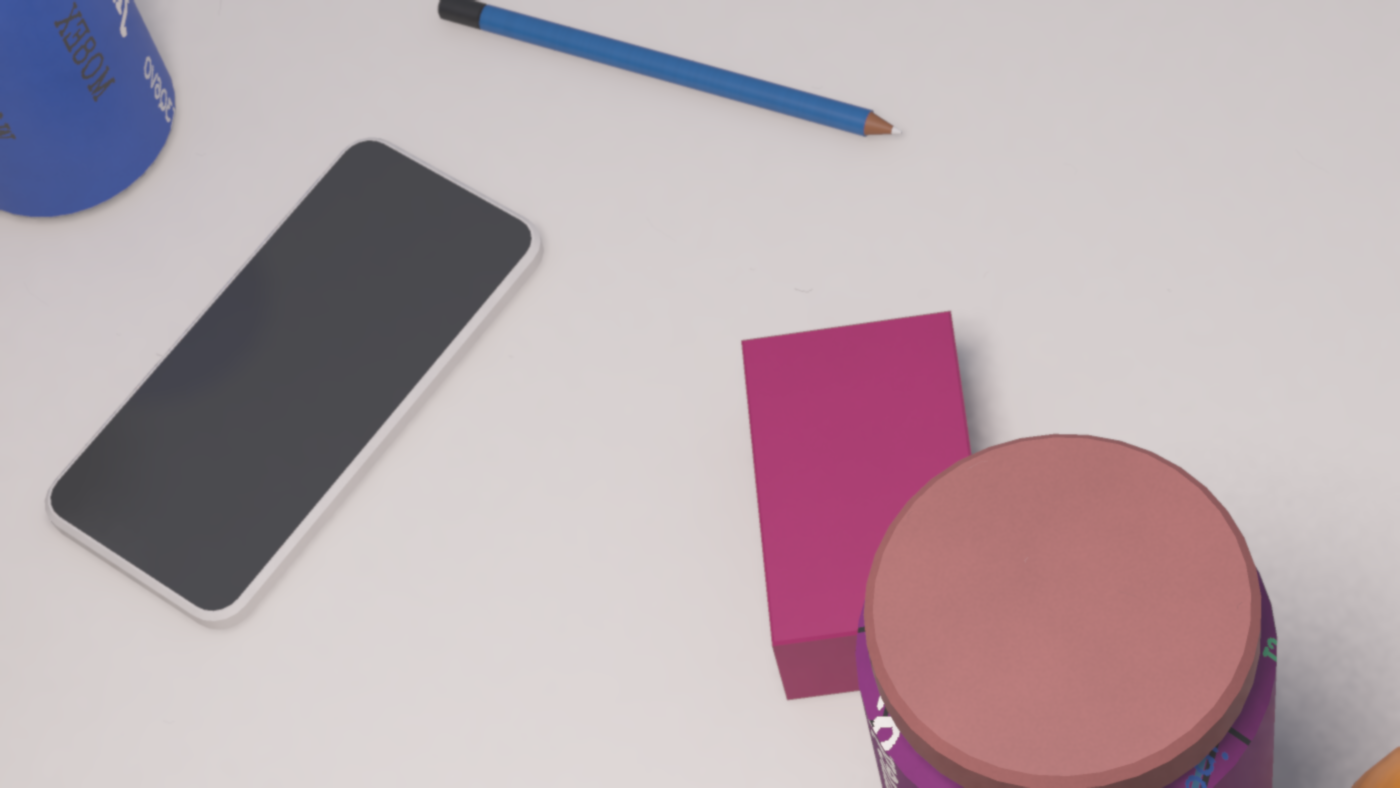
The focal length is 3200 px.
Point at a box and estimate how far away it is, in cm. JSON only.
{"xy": [842, 472], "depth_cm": 79.0}
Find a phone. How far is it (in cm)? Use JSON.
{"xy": [293, 381], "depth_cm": 85.5}
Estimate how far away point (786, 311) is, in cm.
85.5
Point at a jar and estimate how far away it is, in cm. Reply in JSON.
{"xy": [1067, 628], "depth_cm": 62.8}
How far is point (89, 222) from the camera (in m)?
0.901
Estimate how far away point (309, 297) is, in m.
0.868
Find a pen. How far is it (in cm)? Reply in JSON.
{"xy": [666, 67], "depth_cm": 89.1}
